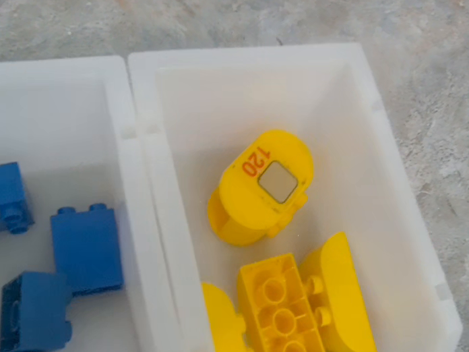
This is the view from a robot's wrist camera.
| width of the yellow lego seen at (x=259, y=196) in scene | 4.3 centimeters. |
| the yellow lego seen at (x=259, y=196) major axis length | 6.9 centimeters. |
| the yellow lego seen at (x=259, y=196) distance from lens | 24.6 centimeters. |
